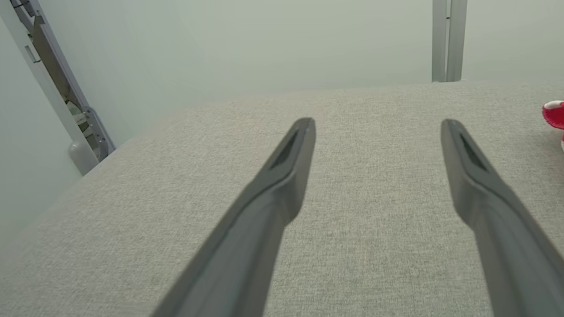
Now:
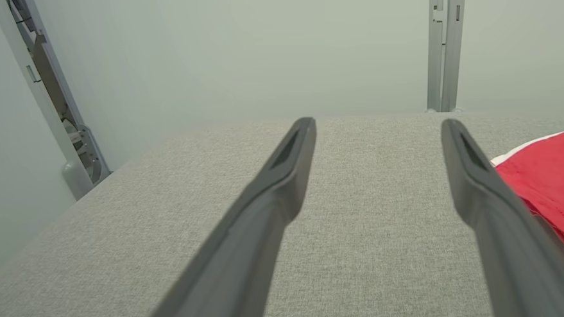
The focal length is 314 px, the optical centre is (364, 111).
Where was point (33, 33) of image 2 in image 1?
[33, 17]
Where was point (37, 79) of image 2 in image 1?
[37, 60]
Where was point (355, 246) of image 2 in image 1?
[359, 212]
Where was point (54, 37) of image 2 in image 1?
[54, 23]
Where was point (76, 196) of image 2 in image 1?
[81, 172]
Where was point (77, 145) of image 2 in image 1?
[82, 126]
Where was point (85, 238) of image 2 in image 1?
[90, 211]
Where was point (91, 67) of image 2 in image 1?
[91, 47]
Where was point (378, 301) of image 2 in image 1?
[383, 265]
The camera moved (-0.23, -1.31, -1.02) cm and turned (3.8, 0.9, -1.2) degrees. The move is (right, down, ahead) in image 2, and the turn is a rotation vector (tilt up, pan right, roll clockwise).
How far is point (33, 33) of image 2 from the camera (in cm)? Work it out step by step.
Same point in image 1: (33, 17)
Lens distortion: too large to triangulate
Depth by eye ≈ 77.5 cm
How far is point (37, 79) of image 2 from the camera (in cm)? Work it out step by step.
Same point in image 1: (37, 60)
Lens distortion: too large to triangulate
Depth by eye ≈ 62.0 cm
